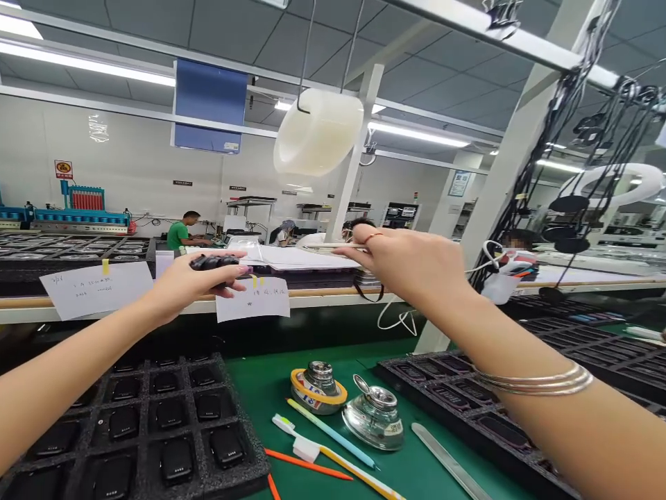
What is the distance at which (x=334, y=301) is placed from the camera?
526mm

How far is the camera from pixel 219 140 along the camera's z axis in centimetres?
64.6

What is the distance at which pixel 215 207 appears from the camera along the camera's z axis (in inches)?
117.51

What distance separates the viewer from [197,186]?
2.78 m

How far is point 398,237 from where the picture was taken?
0.907ft

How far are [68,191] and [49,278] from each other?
10.573ft

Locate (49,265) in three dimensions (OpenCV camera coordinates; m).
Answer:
(-0.352, 0.028, 0.171)

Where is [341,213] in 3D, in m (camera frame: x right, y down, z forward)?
(0.028, -0.185, 0.972)

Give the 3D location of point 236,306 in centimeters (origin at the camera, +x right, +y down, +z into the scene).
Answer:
(-15.5, 13.3, 36.2)

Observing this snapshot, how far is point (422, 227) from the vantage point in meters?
5.45

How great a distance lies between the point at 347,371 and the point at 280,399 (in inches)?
7.27

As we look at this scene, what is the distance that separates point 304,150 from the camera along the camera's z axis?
27.4cm

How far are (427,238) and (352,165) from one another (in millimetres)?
765

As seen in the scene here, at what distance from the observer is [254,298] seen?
0.38m

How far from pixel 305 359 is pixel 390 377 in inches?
6.93

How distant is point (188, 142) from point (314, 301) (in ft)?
2.34

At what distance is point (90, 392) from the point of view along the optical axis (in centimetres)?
23.0
